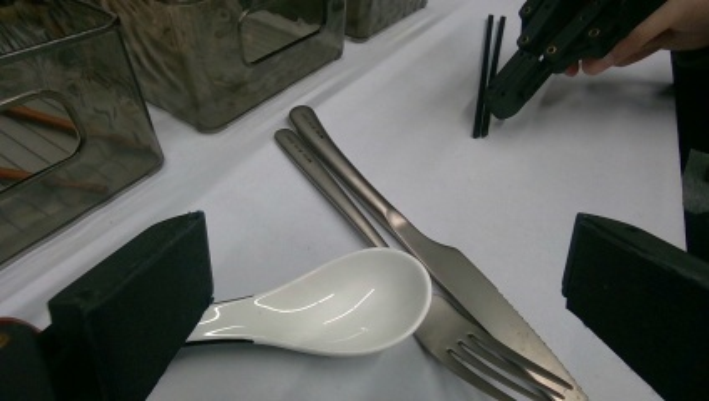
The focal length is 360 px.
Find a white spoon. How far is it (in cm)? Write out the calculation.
Pixel: (348, 309)
Edges: (298, 280), (325, 355)
Apparent size = √((325 - 298)² + (355 - 280)²) = 80 px
Real size ≈ 3.2 cm
Distance = focal length · real size / apparent size = 360 · 3.2 / 80 = 14.4 cm
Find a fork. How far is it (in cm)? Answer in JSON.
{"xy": [453, 338], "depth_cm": 14.5}
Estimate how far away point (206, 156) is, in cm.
21.1
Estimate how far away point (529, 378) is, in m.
0.135
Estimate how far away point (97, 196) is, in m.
0.174
